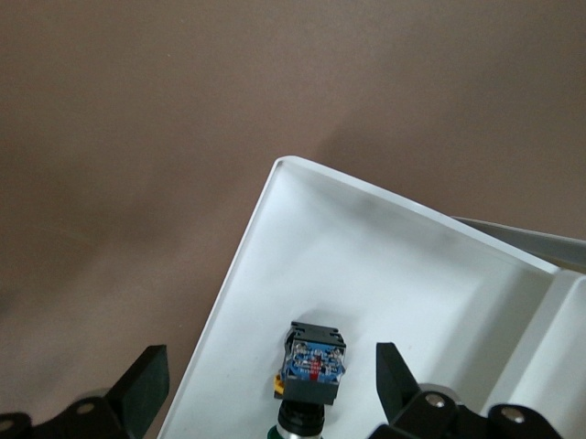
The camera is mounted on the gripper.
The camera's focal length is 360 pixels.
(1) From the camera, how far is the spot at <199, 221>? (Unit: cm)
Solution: It's 30.7 centimetres away.
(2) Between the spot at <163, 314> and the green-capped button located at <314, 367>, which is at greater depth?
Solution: The spot at <163, 314> is the more distant one.
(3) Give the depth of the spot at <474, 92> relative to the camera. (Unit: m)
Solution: 0.306 metres or so.
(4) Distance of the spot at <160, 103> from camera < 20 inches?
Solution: yes
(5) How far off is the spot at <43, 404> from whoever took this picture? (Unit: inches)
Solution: It's 12.6 inches away.
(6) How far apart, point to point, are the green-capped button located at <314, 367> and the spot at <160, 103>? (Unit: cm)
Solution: Looks like 23.7 centimetres.
